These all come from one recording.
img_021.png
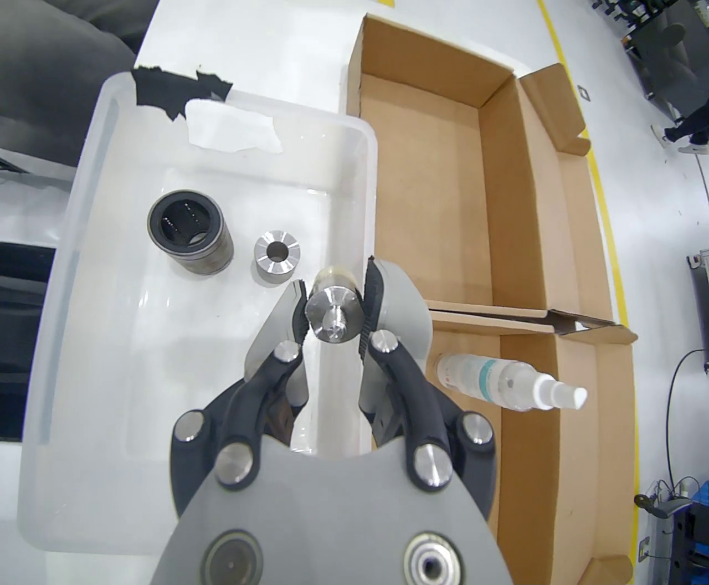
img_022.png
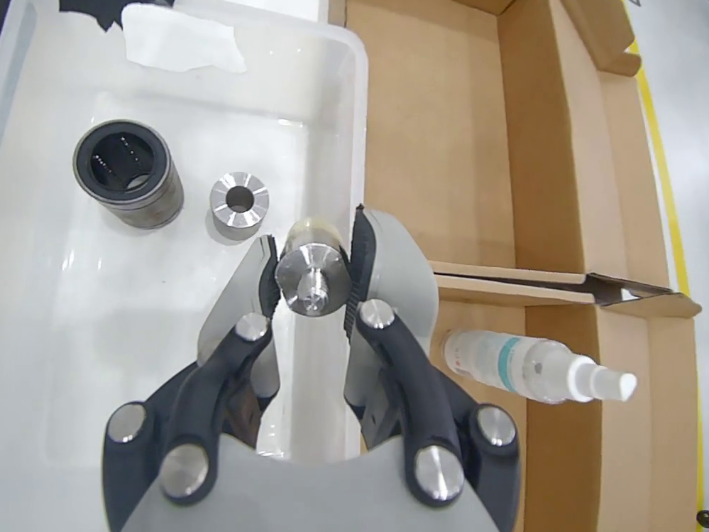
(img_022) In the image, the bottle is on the right.
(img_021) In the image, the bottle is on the right.
